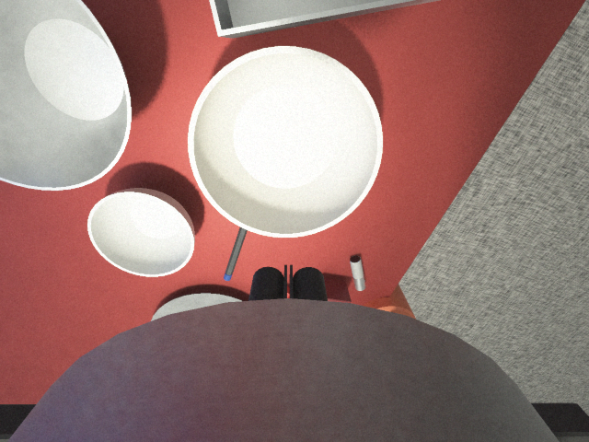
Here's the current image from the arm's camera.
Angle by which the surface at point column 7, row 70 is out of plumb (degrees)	25 degrees
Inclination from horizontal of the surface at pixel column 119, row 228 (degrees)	53 degrees
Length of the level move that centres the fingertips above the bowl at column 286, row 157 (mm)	11 millimetres
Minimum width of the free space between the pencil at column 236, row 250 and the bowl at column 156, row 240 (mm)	49 millimetres
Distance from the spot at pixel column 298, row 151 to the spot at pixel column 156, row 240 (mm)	198 millimetres
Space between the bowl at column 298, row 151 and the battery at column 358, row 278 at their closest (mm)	97 millimetres
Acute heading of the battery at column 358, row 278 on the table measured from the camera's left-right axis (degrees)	76 degrees
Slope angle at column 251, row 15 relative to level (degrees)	0 degrees
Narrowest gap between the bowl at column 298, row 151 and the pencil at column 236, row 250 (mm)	26 millimetres
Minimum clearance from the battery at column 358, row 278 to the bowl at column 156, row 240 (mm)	188 millimetres
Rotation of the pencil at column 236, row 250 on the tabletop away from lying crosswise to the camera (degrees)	70 degrees
